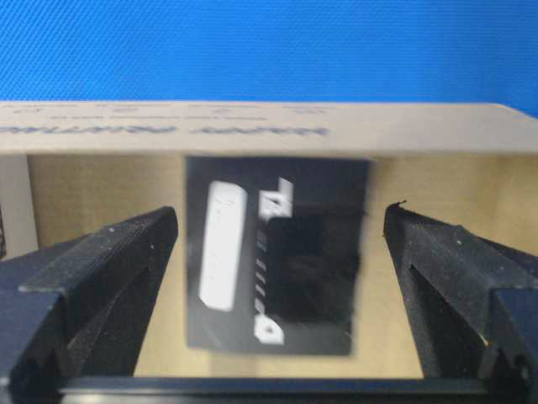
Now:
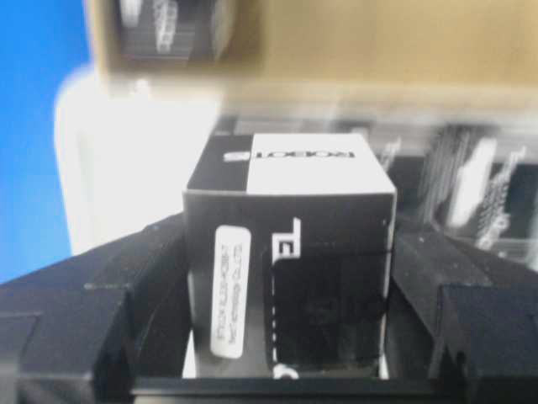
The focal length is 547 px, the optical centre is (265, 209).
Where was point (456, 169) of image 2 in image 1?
out of view
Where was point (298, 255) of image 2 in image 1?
moved
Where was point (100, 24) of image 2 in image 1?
out of view
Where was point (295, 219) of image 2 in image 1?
moved
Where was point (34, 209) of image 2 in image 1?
out of view
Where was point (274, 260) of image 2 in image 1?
moved
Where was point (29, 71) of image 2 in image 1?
out of view
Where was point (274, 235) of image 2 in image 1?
moved
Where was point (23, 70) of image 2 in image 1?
out of view
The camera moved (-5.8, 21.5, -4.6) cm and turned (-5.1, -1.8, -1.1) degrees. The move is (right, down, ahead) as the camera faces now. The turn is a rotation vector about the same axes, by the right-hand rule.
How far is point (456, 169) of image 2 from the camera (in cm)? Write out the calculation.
Same point in image 1: out of view, so can't triangulate
Depth by eye ~ 29.9 cm
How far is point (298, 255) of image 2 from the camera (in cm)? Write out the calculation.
Same point in image 1: it moved, so can't triangulate
Depth by eye ~ 12.3 cm
